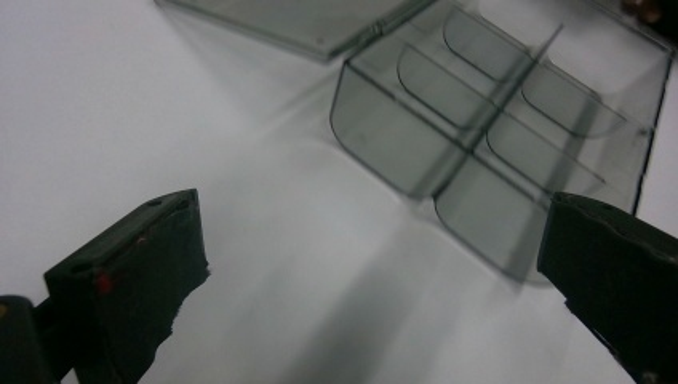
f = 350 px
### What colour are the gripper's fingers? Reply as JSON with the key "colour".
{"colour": "black"}

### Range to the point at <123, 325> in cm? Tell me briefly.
Close to 6.0 cm.

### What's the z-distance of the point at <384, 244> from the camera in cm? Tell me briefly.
About 15.2 cm.

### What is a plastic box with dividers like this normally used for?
It is normally used for sorting and storing small items in separate compartments.

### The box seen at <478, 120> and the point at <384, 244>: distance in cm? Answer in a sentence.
I'd say 10.2 cm.

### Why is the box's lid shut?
The lid isn't shut; the box is open.

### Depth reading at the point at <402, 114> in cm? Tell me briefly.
Maybe 19.1 cm.

